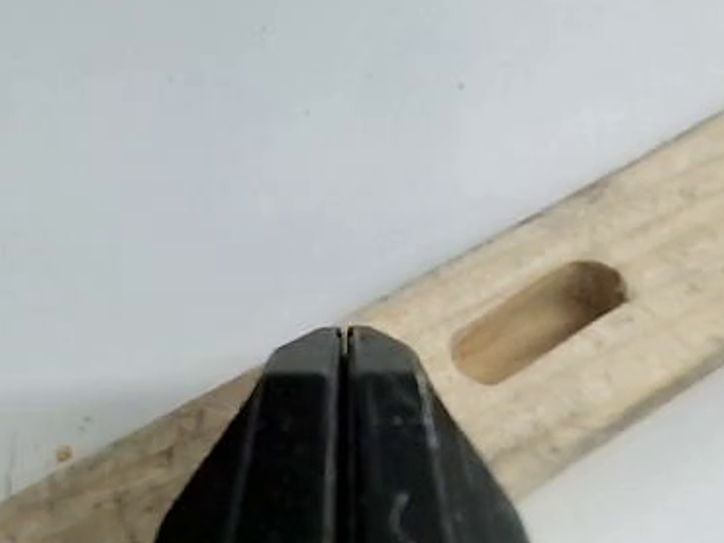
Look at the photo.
The point at (695, 504) or the point at (120, 259), farther from camera?
the point at (120, 259)

closer to camera: the point at (409, 59) or the point at (630, 255)?
the point at (630, 255)

Tell me the depth offset from the point at (124, 295) to the point at (199, 140).
about 2.1 centimetres

What is the distance between the camera and the point at (464, 228)?
about 12.8 centimetres

